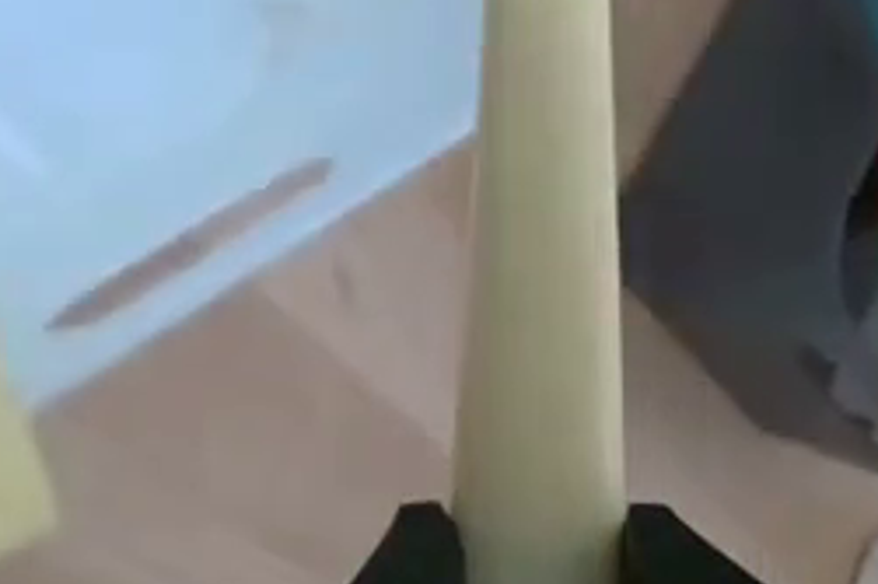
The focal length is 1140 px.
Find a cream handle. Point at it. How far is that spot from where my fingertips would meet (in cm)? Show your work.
Where the fingertips would meet: at (541, 548), depth ~ 11.0 cm
Cream handle: at (540, 501), depth ~ 9.7 cm
Forward = object depth - fingertip depth = 9.7 - 11.0 = -1.3 cm
Right of the fingertips ~ -0.1 cm
Down from the fingertips ~ -0.6 cm
Total distance = sqrt(forward**2 + right**2 + down**2) = sqrt((-1.3)**2 + (-0.1)**2 + (-0.6)**2) = 1.4 cm
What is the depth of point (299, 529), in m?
0.274
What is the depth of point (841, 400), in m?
0.310
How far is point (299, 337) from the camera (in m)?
0.267
